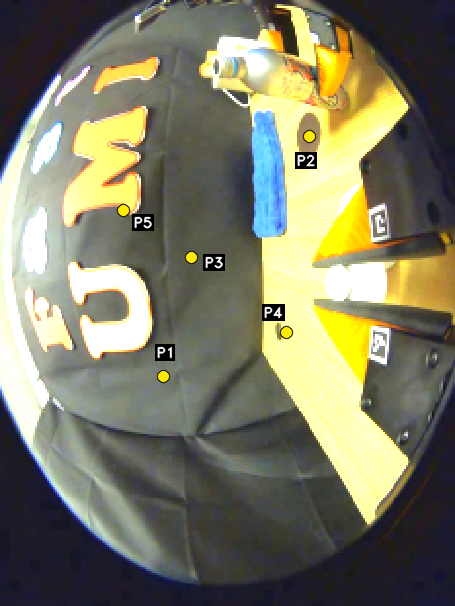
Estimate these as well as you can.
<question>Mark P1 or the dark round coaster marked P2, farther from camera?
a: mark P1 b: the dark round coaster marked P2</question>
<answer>a</answer>
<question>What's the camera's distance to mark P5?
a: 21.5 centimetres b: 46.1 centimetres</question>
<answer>b</answer>
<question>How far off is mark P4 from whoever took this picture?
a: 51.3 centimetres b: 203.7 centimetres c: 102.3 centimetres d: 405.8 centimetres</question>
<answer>a</answer>
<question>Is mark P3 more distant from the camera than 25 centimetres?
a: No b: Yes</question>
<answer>b</answer>
